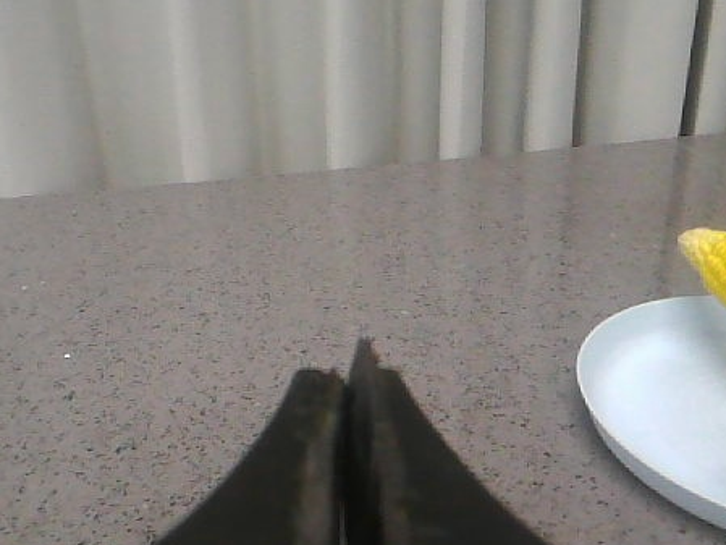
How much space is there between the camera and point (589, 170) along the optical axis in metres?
0.709

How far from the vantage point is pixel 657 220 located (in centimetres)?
60.5

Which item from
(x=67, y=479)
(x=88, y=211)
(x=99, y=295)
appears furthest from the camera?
(x=88, y=211)

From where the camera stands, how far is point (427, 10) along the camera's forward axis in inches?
27.82

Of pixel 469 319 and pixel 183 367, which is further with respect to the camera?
pixel 469 319

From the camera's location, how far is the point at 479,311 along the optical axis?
48.7 centimetres

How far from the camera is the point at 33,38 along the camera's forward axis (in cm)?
64.9

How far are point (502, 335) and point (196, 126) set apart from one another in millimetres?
367

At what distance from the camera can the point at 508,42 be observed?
2.424ft

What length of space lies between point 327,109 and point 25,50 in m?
0.259

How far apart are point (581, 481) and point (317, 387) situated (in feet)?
0.891

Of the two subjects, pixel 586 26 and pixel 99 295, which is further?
pixel 586 26

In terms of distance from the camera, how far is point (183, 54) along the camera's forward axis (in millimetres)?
665

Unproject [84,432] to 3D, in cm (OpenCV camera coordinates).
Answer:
(-13.6, 7.8, 39.1)

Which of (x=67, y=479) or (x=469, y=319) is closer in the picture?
(x=67, y=479)

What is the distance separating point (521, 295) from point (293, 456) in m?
0.426

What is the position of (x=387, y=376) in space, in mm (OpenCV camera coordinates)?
(3, 15, 114)

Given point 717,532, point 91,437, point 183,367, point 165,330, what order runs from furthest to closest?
point 165,330 → point 183,367 → point 91,437 → point 717,532

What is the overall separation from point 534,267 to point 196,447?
0.871 ft

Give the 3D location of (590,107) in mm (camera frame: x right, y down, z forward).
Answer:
(225, -163, 785)

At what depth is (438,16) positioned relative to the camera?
2.322 feet

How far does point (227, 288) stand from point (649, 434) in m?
0.275

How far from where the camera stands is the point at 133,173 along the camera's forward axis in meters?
0.726
